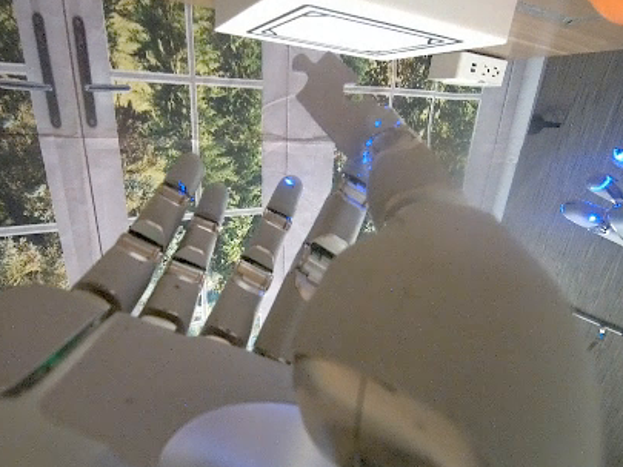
sensor-to-spot at 525,223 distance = 184.8 centimeters.
range the spot at 11,258 to the spot at 617,268 = 201.5 centimeters.
closest between the spot at 0,19 and the spot at 251,89 = The spot at 0,19.
real distance the spot at 251,89 to the spot at 240,189 = 14.9 centimeters.
3D dist the spot at 0,19 to the spot at 314,6 = 44.2 centimeters.
nearer item, the spot at 314,6 vs the spot at 11,258 = The spot at 314,6.
camera-to-spot at 617,268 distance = 157.4 centimeters.
range to the spot at 240,189 = 59.1 centimeters.
